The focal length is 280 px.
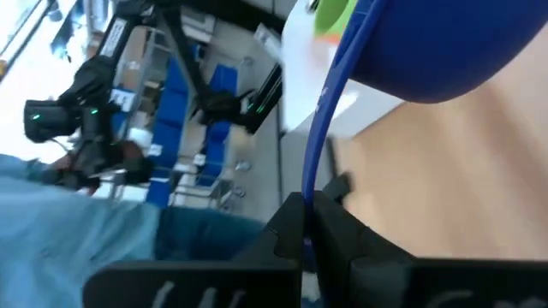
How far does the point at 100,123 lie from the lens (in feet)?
1.642

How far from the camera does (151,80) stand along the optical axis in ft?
10.906

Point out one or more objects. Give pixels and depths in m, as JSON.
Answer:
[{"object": "bowl", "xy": [437, 43], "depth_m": 0.078}]

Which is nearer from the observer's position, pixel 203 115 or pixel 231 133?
pixel 203 115

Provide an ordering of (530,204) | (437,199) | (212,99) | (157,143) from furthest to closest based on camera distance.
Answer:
(157,143) → (212,99) → (437,199) → (530,204)

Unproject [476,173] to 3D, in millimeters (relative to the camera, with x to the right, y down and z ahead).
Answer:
(149, 13, 203)

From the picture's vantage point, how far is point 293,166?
2.244 meters

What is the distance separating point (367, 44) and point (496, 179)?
0.576ft

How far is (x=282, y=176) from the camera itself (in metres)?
2.385

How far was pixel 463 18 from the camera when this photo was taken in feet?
0.244

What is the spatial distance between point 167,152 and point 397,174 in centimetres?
283.3

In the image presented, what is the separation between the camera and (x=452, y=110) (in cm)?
22.9

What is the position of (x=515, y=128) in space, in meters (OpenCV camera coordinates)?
(0.163, -0.018, 0.186)

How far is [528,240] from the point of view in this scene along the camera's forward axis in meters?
0.168

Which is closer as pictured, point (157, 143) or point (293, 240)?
point (293, 240)

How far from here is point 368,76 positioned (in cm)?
8.8

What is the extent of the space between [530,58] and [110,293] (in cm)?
26.0

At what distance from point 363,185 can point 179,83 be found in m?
3.344
